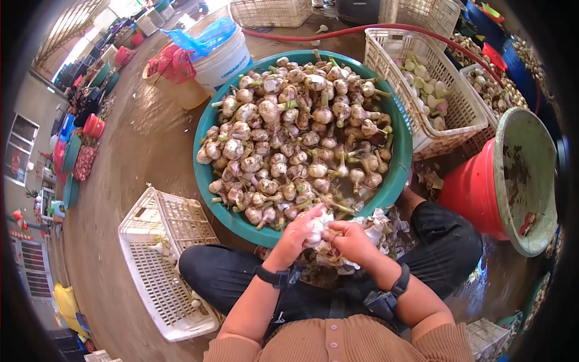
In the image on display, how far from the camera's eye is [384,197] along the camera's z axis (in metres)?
0.47

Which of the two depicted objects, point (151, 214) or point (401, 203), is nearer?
point (401, 203)

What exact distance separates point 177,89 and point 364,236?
1.09m

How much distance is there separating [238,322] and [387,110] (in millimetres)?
774

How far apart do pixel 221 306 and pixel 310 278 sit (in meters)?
0.30

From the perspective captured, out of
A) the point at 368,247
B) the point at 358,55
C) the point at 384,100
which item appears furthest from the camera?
the point at 358,55

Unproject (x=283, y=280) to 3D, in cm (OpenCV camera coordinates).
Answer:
(-0.6, 18.6, 31.9)

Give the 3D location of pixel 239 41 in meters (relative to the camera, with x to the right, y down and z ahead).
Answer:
(-0.190, -0.567, 0.563)

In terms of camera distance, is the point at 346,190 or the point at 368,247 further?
the point at 346,190

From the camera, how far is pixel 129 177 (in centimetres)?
100.5

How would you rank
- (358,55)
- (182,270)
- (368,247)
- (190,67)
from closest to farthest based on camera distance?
(368,247), (182,270), (190,67), (358,55)

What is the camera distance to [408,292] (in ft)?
0.76

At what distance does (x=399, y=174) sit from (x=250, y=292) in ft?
1.60

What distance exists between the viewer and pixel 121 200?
98.5 cm

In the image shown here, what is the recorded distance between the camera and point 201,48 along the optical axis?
458 millimetres

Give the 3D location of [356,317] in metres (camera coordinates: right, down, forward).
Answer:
(0.130, 0.251, 0.260)

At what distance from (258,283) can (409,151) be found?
543mm

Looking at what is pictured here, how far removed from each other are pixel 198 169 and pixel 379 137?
0.61 metres

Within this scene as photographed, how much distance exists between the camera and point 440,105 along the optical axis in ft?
1.85

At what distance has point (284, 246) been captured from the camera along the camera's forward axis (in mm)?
306

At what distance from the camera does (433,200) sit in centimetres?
59.6

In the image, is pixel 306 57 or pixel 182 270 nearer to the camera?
pixel 182 270

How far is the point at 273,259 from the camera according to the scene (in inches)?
12.30
